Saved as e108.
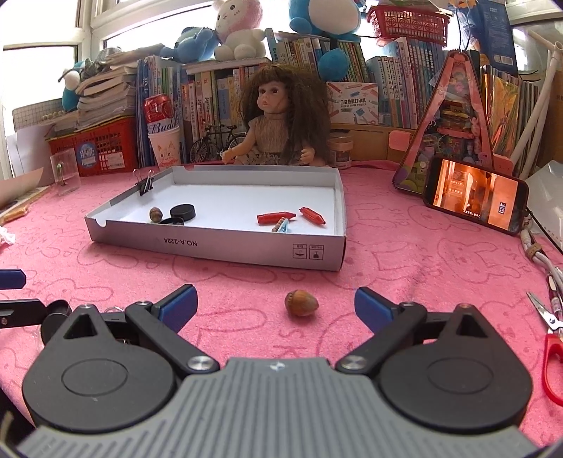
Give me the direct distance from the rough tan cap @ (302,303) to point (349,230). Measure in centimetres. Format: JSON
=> {"value_cm": 14.3}
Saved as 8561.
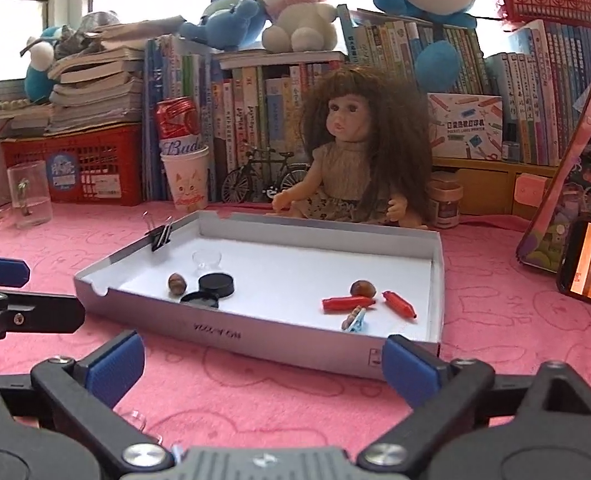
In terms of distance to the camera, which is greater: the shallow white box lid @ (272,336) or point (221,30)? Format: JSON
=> {"value": "point (221,30)"}
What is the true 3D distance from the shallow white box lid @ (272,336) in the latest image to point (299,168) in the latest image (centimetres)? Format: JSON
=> {"value_cm": 43.2}
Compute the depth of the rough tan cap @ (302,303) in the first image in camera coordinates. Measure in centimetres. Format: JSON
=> {"value_cm": 17.7}
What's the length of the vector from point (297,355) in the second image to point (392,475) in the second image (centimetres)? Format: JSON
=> {"value_cm": 22.5}
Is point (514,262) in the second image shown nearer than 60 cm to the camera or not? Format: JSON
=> {"value": true}
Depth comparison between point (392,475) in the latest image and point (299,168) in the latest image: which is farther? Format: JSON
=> {"value": "point (299,168) in the latest image"}
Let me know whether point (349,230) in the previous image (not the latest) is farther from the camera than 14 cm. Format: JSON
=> {"value": true}
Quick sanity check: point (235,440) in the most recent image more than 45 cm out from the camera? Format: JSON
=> {"value": false}
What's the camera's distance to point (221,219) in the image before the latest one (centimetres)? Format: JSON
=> {"value_cm": 32.6}
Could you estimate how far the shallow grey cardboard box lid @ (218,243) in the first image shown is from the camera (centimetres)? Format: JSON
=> {"value_cm": 23.4}
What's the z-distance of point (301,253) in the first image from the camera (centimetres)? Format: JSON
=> {"value_cm": 22.3}
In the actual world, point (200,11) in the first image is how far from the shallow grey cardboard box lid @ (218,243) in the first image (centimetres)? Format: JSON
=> {"value_cm": 82.9}
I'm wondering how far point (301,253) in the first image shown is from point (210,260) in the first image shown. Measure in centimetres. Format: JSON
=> {"value_cm": 8.9}
